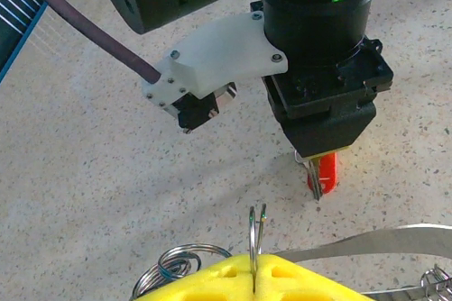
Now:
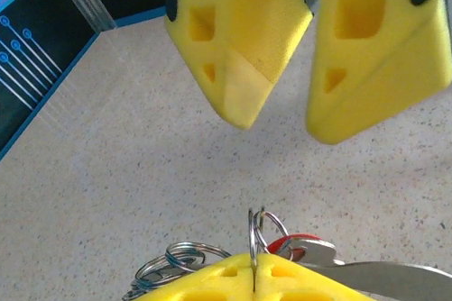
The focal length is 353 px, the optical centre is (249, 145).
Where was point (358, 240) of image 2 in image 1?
[360, 148]
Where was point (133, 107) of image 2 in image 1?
[126, 25]
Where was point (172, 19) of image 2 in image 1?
moved
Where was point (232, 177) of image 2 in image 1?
hidden
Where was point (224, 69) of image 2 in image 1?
moved
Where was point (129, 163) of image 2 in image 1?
[126, 83]
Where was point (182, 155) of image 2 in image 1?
hidden
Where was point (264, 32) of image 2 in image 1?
moved
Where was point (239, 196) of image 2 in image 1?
[239, 110]
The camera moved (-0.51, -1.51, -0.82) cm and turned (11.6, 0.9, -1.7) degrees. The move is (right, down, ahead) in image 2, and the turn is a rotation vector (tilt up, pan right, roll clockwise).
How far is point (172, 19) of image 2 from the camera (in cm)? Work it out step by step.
Match in image 1: it moved, so can't triangulate
Depth ~ 10.6 cm
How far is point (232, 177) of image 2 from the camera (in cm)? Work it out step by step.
Match in image 1: hidden, so can't triangulate
Depth ~ 36.5 cm
